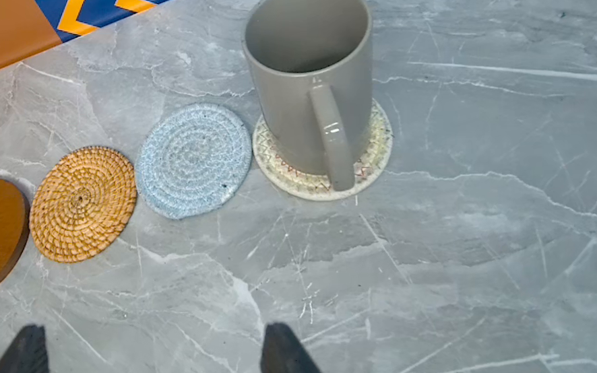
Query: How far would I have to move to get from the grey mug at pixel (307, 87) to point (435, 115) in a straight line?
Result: 151 mm
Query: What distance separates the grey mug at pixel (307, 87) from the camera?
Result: 279 mm
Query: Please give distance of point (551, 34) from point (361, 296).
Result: 251 mm
